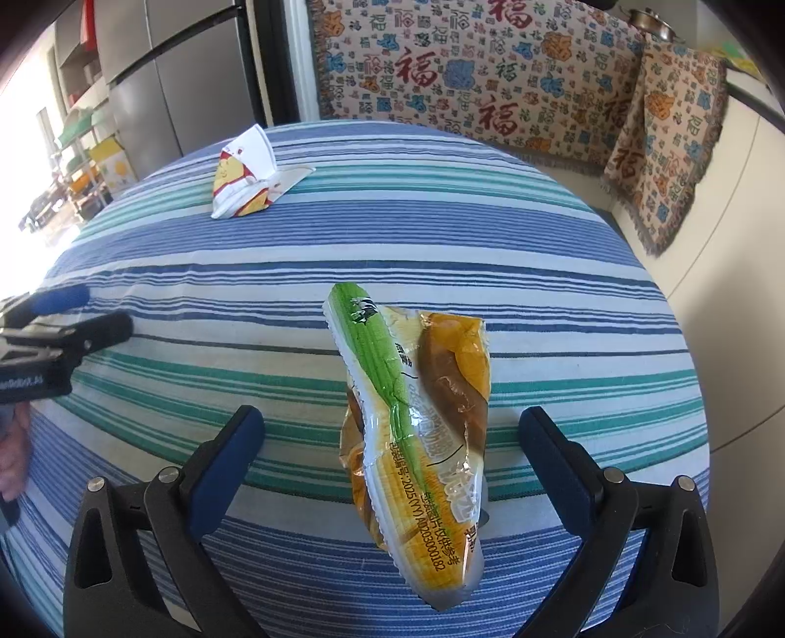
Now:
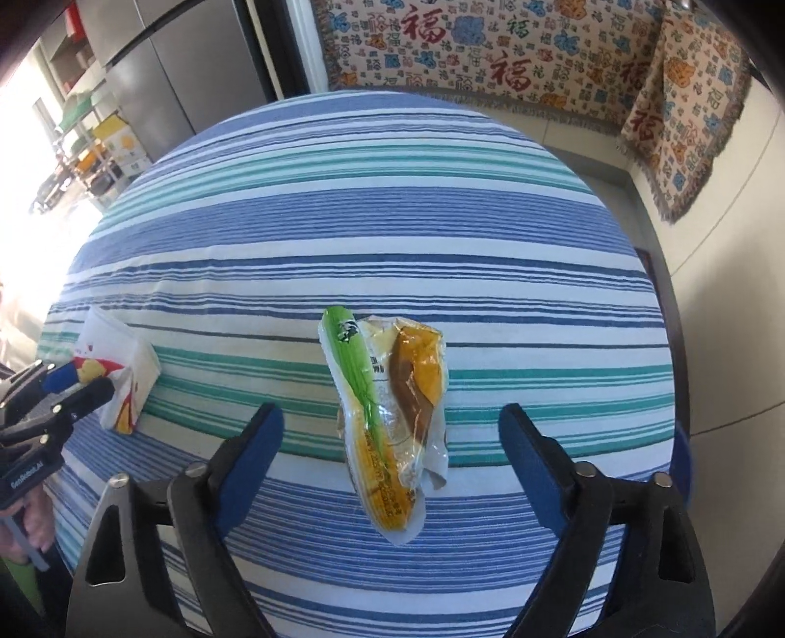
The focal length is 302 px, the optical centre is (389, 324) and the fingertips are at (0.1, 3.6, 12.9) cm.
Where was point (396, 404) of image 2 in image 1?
[433, 407]
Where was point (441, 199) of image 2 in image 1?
[448, 212]
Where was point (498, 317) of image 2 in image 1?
[523, 326]
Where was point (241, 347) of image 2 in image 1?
[218, 358]
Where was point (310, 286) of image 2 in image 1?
[304, 292]
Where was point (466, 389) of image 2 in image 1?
[497, 406]
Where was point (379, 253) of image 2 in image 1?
[384, 260]
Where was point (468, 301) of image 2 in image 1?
[488, 308]
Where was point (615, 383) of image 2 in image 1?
[650, 390]
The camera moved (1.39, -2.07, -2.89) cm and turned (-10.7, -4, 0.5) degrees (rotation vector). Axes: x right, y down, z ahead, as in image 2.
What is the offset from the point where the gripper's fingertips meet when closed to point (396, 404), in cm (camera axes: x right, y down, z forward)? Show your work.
Match in image 1: (433, 407)
Lens distortion: small
Corrected for the turn = (433, 407) rotated by (10.7, 4, -0.5) degrees = (454, 349)
Shift in x = 454 - 396 = 58 px
Pixels from centre = 454 - 389 = 65 px
Depth = (focal length × move right - pixels from centre × move ahead) / shift = (302 × 1.39 - 65 × (-2.89)) / 58 = (419.78 - (-187.85)) / 58 = 607.63 / 58 = 10.5 cm
Right of the camera = (x - centre x) × depth / focal length = (396 - 389) × 10.5 / 302 = 0.2 cm
Down from the camera = (y - centre y) × depth / focal length = (404 - 324) × 10.5 / 302 = 2.8 cm
Offset = (right, down, depth) - fingertips = (0.2, 2.8, 10.5) - (0.1, 3.6, 12.9) = (0.1, -0.8, -2.4) cm
Between the fingers? maybe
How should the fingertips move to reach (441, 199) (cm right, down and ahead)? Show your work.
Match in image 1: (448, 212)
Lens distortion: small
Corrected for the turn = (448, 212) rotated by (10.7, 4, -0.5) degrees = (476, 139)
Shift in y = 139 - 199 = -60 px
Pixels from centre = 139 - 324 = -185 px
Depth = (focal length × move down - pixels from centre × move ahead) / shift = (302 × (-2.07) - (-185) × (-2.89)) / (-60) = (-625.14 - 534.65) / (-60) = -1159.79 / (-60) = 19.3 cm
Right of the camera ≈ 3.6 cm
Down from the camera ≈ -8.6 cm
Offset = (right, down, depth) - fingertips = (3.6, -8.6, 19.3) - (0.1, 3.6, 12.9) = (3.5, -12.2, 6.4) cm
Between the fingers? no
